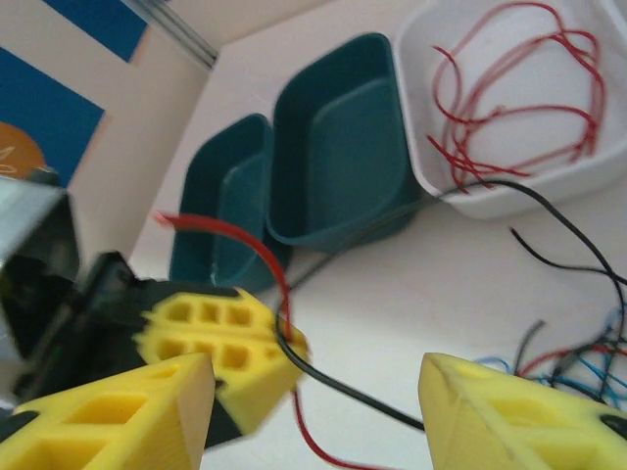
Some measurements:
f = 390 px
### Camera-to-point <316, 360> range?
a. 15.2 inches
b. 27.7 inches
a

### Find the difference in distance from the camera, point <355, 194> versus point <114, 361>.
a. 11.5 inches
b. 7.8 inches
a

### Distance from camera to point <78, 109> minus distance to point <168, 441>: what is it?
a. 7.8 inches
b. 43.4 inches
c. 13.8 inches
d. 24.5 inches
d

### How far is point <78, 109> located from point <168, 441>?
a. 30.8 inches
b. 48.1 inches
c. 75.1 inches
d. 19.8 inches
a

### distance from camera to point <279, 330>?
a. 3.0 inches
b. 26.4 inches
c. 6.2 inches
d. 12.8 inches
c

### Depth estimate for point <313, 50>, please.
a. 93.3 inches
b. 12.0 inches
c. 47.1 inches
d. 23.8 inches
d

